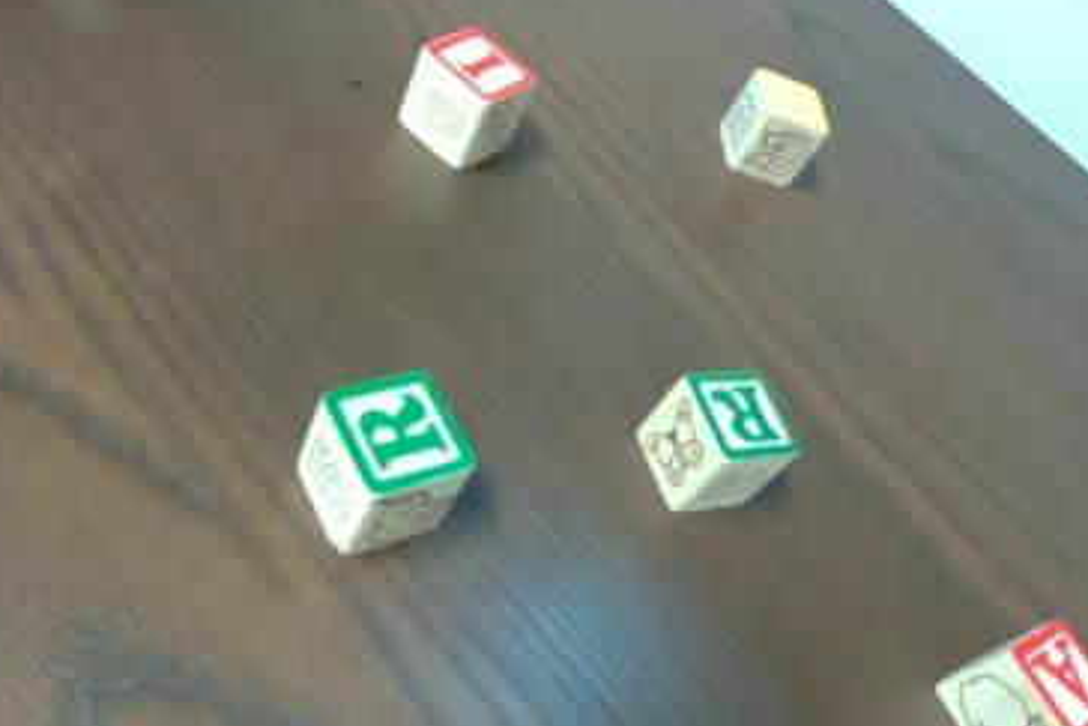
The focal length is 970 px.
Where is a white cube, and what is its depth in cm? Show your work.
Position in the image: (473, 85)
Edges: (427, 144), (501, 50)
Size in the image = √((501 − 427)² + (144 − 50)²) = 120 px
True size ≈ 3.9 cm
Depth = focal length × true size / size in the image = 970 × 3.9 / 120 = 31.5 cm
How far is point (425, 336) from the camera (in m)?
0.287
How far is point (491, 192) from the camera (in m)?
0.334
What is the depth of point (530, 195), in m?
0.341
